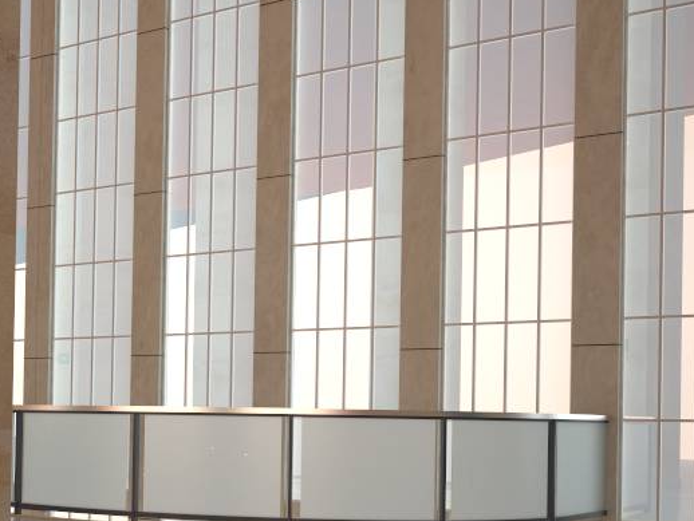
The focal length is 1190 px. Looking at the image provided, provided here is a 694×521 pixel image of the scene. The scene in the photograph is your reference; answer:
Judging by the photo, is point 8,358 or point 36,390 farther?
point 36,390

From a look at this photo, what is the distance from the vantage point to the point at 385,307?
73.5ft

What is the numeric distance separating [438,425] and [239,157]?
7.15 m

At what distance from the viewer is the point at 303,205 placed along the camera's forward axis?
931 inches

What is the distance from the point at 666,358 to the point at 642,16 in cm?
565

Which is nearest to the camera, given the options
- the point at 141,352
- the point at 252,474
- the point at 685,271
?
the point at 252,474

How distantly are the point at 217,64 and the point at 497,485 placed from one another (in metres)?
11.9

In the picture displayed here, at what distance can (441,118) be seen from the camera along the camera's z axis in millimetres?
22137

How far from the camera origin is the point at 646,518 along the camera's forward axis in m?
19.4

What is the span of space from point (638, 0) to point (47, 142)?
13.5 meters

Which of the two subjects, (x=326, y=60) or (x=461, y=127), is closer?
(x=461, y=127)

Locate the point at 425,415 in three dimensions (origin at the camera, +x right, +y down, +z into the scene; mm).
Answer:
(1109, 2198, 16789)

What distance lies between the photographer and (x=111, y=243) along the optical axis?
26.2 meters

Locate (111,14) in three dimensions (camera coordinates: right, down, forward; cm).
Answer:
(-526, -547, 2695)

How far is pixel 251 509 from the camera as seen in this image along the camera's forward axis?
1657cm

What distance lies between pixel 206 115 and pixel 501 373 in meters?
8.62

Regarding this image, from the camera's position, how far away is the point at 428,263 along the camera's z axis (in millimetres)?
21904

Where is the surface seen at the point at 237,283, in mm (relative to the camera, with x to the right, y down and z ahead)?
(-2234, 464, 24268)

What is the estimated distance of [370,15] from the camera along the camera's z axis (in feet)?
76.7

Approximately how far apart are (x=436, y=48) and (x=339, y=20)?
2359 mm

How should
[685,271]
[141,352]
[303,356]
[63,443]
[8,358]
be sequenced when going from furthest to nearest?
[141,352] > [303,356] > [685,271] > [63,443] > [8,358]

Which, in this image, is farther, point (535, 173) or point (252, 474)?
point (535, 173)

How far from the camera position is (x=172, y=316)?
2506 centimetres
